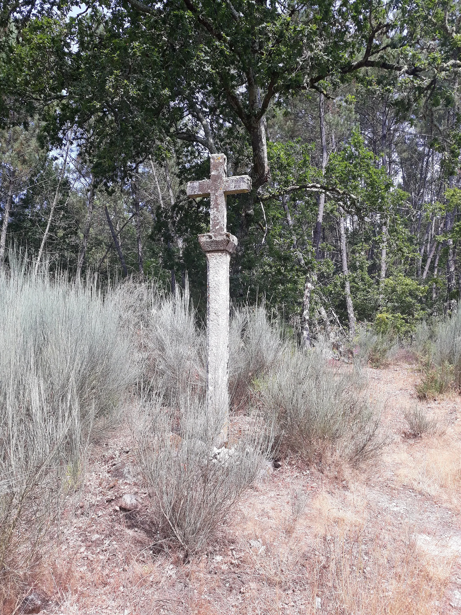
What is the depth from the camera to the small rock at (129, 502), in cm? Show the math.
Edge pixels: (118, 505), (140, 505)
Real size across the view ≈ 14.8 cm
Size in the image = 140 - 118 = 22 px
Focal length ≈ 400 px
Distance from the camera = focal length × real size / size in the image = 400 × 14.8 / 22 = 269.1 cm
